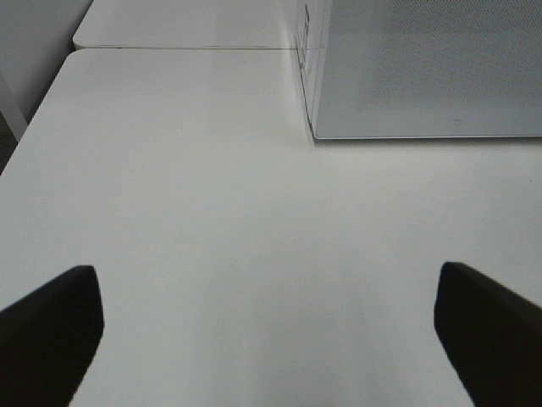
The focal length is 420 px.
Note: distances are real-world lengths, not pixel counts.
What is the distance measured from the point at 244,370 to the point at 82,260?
19.3 centimetres

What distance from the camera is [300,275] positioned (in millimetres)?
398

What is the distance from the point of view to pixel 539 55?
0.439m

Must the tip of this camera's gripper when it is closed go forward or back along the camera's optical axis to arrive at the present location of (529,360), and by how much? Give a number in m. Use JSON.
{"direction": "back", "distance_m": 0.038}

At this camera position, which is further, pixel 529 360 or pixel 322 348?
pixel 322 348

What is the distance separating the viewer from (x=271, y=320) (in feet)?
1.204

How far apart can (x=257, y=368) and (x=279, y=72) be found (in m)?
0.442

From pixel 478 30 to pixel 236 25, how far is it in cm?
44.2

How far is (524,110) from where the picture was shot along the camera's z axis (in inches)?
19.28

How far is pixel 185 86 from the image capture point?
0.620 m

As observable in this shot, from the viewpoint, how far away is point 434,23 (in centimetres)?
41.1

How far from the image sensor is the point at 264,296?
383mm

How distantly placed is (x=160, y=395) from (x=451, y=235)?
0.305m

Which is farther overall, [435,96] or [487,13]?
[435,96]

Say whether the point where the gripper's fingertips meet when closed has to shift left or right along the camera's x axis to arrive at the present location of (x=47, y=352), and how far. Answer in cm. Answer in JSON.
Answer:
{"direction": "left", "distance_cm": 4.9}

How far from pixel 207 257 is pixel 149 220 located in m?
0.082

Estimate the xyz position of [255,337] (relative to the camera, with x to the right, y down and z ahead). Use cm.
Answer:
(-1.2, 12.9, 35.6)

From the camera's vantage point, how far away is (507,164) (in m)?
0.497

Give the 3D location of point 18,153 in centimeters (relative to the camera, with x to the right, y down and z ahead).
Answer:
(-31.1, -3.8, 52.2)

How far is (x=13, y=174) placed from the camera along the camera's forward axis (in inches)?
19.61

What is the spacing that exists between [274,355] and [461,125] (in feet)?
1.138

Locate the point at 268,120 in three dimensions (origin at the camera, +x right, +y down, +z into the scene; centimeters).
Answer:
(-0.1, -8.6, 56.2)

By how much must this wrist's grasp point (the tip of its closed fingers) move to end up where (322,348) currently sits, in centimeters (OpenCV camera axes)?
(4.4, 10.4, 22.9)

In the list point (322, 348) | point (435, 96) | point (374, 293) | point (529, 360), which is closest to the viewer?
point (529, 360)

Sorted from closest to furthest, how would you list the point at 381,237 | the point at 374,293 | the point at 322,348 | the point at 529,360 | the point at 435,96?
the point at 529,360
the point at 322,348
the point at 374,293
the point at 381,237
the point at 435,96

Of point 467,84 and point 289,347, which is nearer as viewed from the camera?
point 289,347

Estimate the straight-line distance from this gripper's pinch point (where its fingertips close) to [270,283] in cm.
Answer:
27.8
